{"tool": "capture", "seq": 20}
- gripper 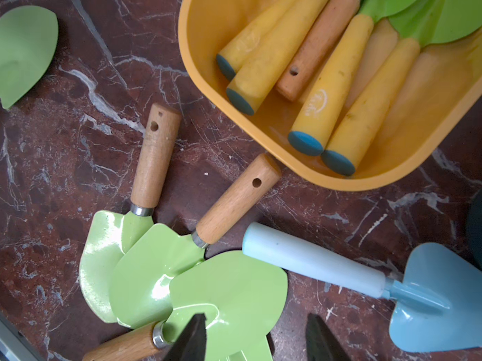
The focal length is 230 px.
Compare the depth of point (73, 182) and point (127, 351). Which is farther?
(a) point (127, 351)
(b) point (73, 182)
b
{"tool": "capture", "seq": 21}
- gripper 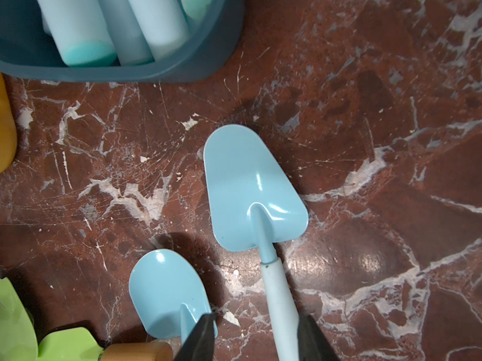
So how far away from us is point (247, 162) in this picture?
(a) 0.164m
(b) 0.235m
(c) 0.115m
a
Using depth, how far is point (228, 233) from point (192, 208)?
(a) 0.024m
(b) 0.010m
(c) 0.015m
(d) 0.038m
d
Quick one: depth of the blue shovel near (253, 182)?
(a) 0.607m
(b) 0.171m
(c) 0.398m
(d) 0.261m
b
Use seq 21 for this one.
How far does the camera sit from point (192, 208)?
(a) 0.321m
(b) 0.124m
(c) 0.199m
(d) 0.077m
c
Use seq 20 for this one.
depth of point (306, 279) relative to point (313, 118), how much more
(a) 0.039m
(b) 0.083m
a
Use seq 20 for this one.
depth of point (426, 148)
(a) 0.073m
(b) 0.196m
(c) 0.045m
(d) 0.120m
d
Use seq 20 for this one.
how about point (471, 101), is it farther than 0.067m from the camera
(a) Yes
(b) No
a
